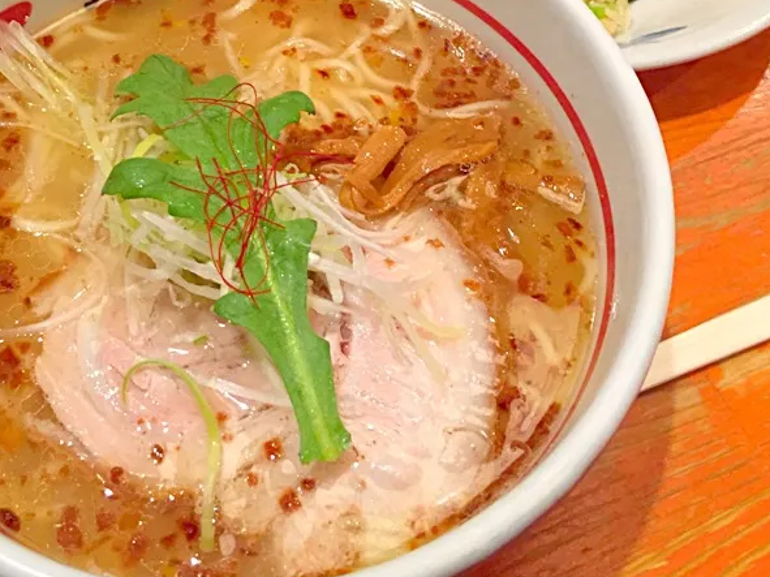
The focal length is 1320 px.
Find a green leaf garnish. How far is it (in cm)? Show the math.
Pixel: (237, 224)
Endpoints: (163, 56), (339, 455)
Span in the image = √((339 - 163)² + (455 - 56)²) = 436 px
Actual span ≈ 10.6 cm
Depth = focal length × actual span / span in the image = 1320 × 10.6 / 436 = 32.1 cm
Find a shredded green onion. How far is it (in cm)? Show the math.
Pixel: (209, 433)
Endpoints: (164, 360), (214, 548)
Span in the image = √((214 - 164)² + (548 - 360)²) = 195 px
Actual span ≈ 4.6 cm
Depth = focal length × actual span / span in the image = 1320 × 4.6 / 195 = 31.1 cm
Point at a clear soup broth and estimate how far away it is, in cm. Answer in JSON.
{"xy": [240, 279], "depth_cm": 32.2}
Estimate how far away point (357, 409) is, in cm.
32.1
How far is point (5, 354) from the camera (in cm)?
32.8
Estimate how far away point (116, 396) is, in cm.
32.6
